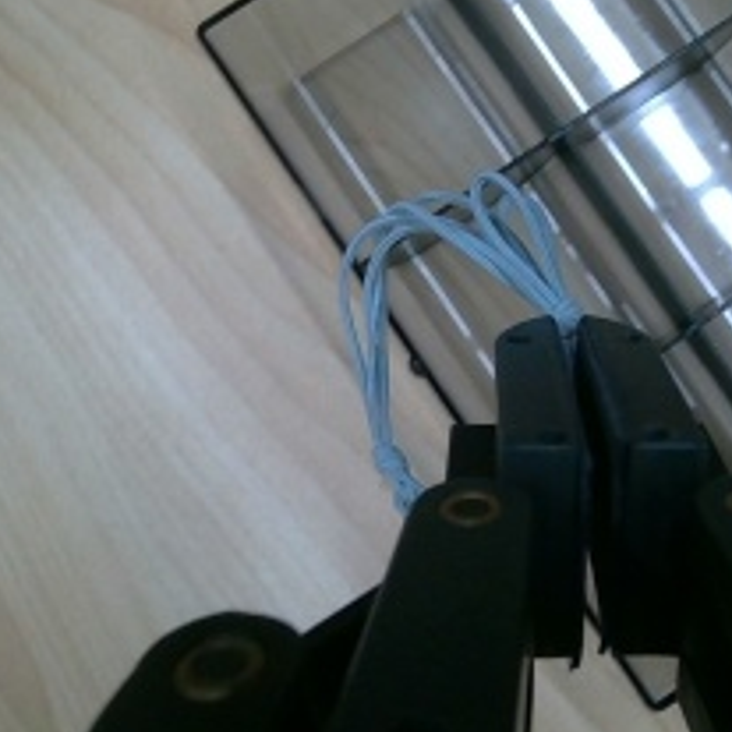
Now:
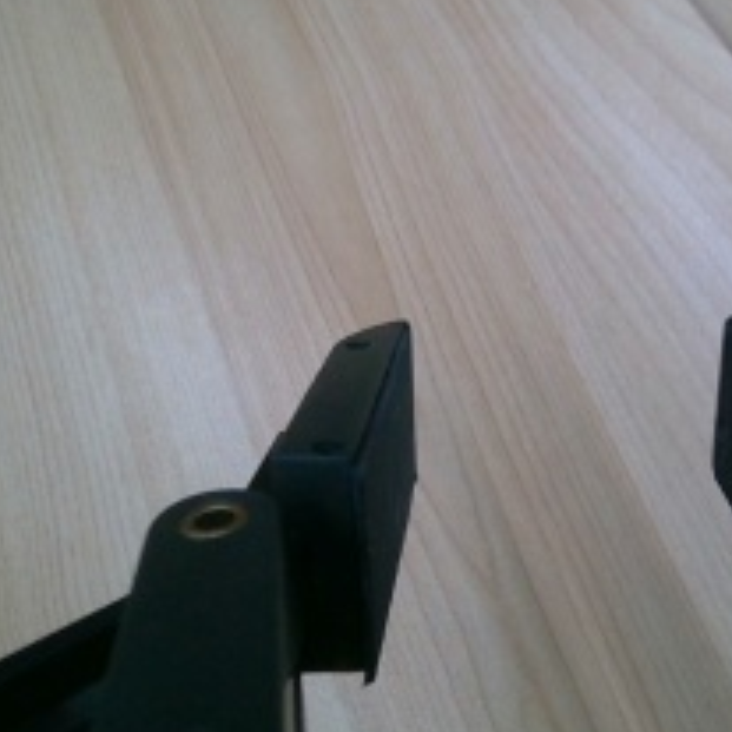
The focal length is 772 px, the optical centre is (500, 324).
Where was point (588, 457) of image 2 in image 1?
out of view
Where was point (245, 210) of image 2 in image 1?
out of view
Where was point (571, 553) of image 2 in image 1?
out of view
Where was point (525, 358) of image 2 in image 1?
hidden
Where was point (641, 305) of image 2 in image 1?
hidden
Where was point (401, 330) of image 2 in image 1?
on the gripper
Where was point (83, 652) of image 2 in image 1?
on the gripper
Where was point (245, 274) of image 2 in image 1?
out of view
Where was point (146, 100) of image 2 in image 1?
out of view
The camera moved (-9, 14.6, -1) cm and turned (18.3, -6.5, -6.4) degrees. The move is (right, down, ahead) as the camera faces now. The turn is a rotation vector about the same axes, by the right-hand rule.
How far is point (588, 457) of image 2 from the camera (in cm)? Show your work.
Match in image 1: out of view, so can't triangulate
Estimated depth ≈ 17.4 cm
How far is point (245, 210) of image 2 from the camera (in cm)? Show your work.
Match in image 1: out of view, so can't triangulate
Estimated depth ≈ 20.4 cm
